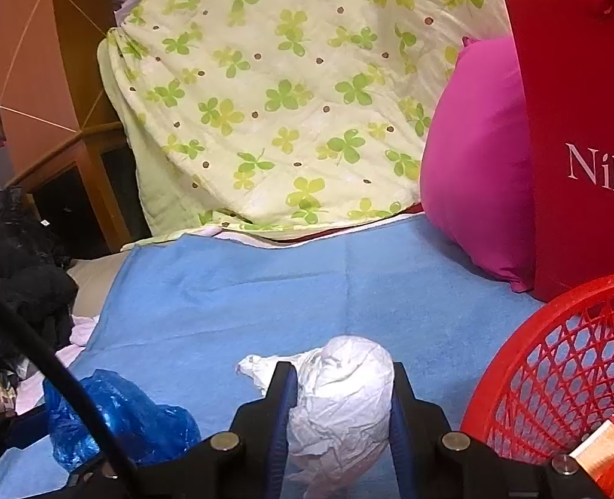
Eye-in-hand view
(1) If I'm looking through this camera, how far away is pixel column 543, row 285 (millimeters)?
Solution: It's 354 mm away.
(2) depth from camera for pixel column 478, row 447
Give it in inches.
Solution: Pixel column 478, row 447 sits about 2.6 in away.
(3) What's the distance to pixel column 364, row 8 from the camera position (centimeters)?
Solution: Its depth is about 86.1 cm.
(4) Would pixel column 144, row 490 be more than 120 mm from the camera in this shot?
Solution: no
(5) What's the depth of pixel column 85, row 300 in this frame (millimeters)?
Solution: About 789 mm.
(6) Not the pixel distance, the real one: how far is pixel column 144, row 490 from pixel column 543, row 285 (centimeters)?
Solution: I get 42.1 cm.
